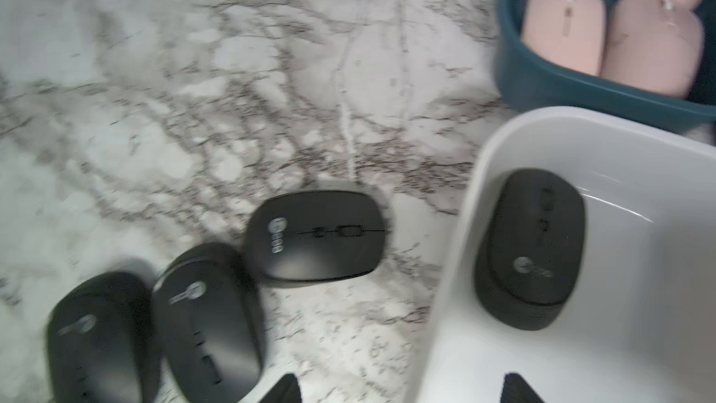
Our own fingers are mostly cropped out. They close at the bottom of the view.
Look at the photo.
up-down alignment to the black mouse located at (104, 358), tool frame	down 2.6 inches
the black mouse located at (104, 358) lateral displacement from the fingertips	left 7.3 inches
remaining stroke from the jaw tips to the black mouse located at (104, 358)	2.8 inches
